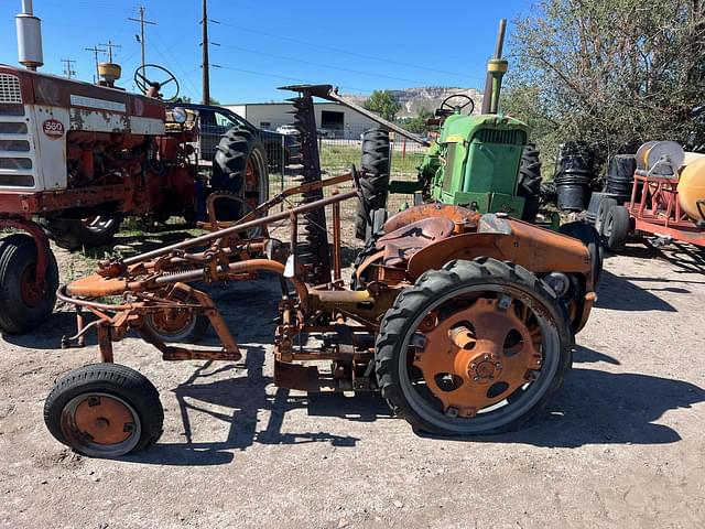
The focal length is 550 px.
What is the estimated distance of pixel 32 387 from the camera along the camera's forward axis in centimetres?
364

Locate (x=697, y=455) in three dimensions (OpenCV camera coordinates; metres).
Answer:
(1.98, 1.09, 3.12)

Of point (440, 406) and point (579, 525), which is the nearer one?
point (579, 525)

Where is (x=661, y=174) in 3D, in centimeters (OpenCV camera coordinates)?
(443, -129, 781)

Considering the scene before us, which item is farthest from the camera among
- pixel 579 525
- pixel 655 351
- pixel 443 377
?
pixel 655 351

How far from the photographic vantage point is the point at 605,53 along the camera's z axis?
456 inches

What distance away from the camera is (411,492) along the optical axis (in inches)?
108

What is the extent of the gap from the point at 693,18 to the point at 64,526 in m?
12.7

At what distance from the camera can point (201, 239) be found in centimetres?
344

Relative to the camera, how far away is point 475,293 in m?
3.09

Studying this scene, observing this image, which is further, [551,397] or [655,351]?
[655,351]

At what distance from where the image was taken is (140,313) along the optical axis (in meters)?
3.19

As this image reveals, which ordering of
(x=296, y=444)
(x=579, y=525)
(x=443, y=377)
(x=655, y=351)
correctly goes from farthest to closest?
1. (x=655, y=351)
2. (x=443, y=377)
3. (x=296, y=444)
4. (x=579, y=525)

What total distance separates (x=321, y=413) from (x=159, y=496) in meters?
1.10

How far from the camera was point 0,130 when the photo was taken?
4.32m

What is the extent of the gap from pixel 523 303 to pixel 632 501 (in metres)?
1.12

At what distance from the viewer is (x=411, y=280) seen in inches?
135

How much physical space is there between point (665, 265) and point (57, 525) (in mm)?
8082

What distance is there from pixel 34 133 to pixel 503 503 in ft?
14.2

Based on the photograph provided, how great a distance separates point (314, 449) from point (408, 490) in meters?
0.59

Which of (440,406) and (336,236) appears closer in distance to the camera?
(440,406)

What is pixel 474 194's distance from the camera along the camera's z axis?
20.7ft

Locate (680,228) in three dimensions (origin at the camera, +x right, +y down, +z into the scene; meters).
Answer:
(4.38, -0.48, 7.28)
